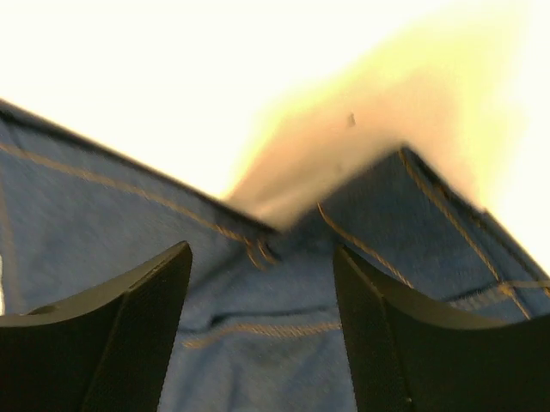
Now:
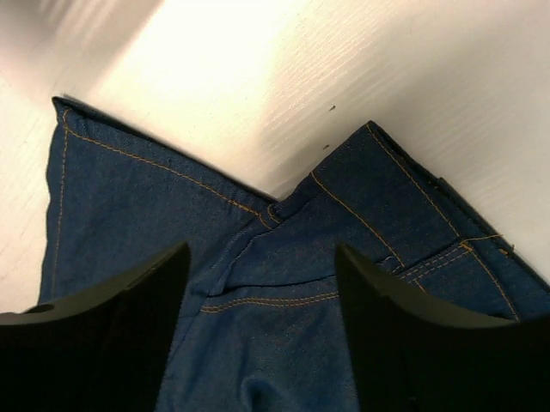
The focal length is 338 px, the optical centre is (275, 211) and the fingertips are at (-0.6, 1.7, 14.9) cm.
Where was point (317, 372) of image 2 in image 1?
[316, 403]
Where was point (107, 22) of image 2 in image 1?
out of view
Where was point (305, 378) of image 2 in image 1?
[303, 408]
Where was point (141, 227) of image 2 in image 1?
[107, 246]
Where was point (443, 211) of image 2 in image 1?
[482, 251]
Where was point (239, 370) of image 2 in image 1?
[230, 397]
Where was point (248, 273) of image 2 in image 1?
[238, 303]
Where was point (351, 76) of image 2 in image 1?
[381, 82]
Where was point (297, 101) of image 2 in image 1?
[304, 113]
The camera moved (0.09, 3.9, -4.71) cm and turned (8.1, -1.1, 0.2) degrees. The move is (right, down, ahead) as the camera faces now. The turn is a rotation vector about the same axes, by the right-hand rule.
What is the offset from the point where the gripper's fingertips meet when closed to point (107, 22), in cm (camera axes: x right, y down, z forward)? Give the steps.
Match in image 1: out of view, so can't triangulate
Depth ≈ 17.4 cm
Right of the camera ≈ -8.8 cm
Down from the camera ≈ -9.9 cm
Offset = (right, down, depth) − fingertips = (-8.8, -9.9, 17.4) − (-0.6, 1.7, 14.9) = (-8.2, -11.6, 2.5) cm
Between the fingers? no
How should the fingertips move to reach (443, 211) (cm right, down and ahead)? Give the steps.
Match in image 1: (482, 251)
Lens distortion: small
With the camera's turn undone = (482, 251) rotated by (-8.1, 1.1, -0.2) degrees = (497, 301)
Disparity in y = 301 − 211 = 90 px
Pixels from centre = 301 − 211 = 90 px
Depth = (focal length × move down − pixels from centre × move ahead) / disparity = (338 × 3.9 − 90 × (-4.71)) / 90 = (1318.2 − (-423.9)) / 90 = 1742.1 / 90 = 19.4 cm
Right of the camera = (x − centre x) × depth / focal length = (443 − 275) × 19.4 / 338 = 9.6 cm
Down from the camera = (y − centre y) × depth / focal length = (211 − 211) × 19.4 / 338 = 0.0 cm
Offset = (right, down, depth) − fingertips = (9.6, 0.0, 19.4) − (-0.6, 1.7, 14.9) = (10.2, -1.7, 4.5) cm
Between the fingers? no
